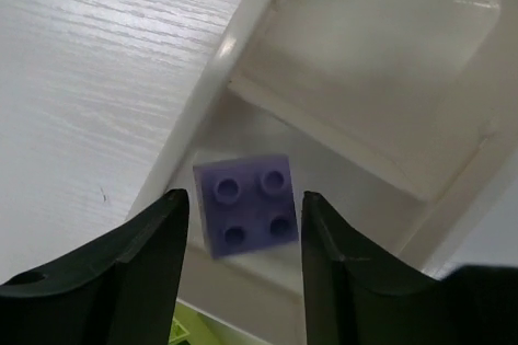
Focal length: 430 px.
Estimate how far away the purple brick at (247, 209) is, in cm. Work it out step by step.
Physical size ≈ 3.3 cm
Edge pixels: (239, 157), (254, 252)
Apparent size = √((254 − 239)² + (252 − 157)²) = 96 px
Distance from the camera = focal length × physical size / apparent size = 430 × 3.3 / 96 = 14.8 cm
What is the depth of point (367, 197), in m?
0.200
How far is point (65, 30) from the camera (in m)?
0.183
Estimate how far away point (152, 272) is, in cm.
10.5
